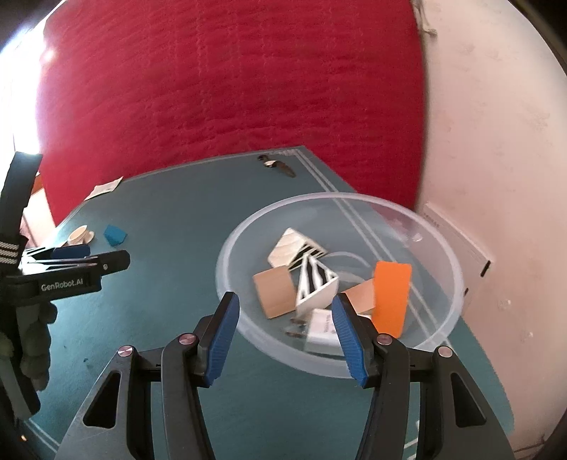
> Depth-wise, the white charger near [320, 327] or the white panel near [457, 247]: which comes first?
the white charger
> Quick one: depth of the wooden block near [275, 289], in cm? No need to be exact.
18 cm
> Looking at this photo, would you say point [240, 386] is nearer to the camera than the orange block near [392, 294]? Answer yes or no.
yes
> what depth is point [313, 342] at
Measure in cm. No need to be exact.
13 cm
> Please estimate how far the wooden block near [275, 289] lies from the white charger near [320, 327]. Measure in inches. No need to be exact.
2 in
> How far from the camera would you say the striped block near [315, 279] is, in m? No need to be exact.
0.17 m
